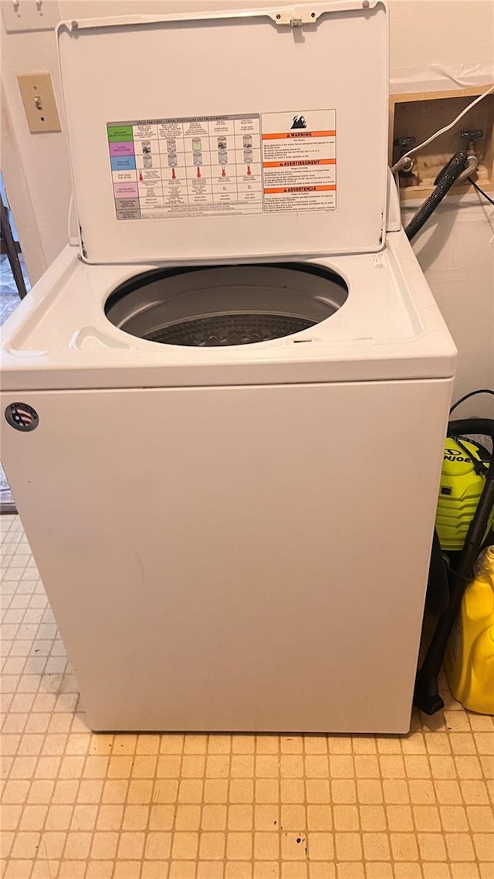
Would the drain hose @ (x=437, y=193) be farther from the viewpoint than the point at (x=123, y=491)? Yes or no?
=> yes
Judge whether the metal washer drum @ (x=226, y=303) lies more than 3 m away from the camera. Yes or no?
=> no
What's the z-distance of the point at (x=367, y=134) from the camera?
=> 158.8 cm
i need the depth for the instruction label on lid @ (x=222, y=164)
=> 161.9 cm
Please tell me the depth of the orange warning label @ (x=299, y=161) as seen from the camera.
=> 160.8 cm
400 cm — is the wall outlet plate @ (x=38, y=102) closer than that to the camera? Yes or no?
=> yes
